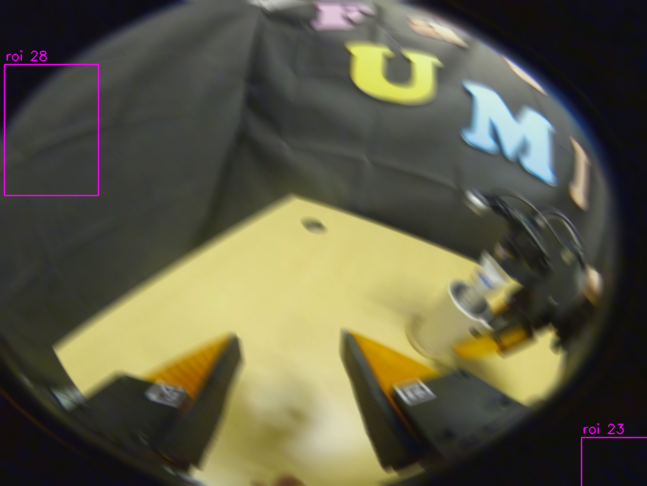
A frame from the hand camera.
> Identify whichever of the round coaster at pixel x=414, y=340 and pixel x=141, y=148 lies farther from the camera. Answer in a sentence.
Pixel x=141, y=148 is deeper.
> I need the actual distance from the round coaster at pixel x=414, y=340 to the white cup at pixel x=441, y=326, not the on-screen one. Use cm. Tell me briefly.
Approximately 6.7 centimetres.
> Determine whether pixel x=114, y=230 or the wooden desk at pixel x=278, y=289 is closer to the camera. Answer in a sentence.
That would be the wooden desk at pixel x=278, y=289.
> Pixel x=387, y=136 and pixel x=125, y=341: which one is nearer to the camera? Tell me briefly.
Should be pixel x=125, y=341.
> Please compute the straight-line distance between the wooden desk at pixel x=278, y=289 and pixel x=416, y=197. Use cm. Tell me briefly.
Around 59.0 centimetres.
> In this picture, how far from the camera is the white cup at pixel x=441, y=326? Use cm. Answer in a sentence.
It's 27.1 centimetres away.
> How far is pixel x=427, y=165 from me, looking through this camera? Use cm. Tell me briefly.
Estimated at 63.0 centimetres.
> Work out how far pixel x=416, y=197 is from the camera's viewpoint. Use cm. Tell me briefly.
About 69.3 centimetres from the camera.
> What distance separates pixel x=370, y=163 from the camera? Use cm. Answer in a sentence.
It's 71.5 centimetres away.
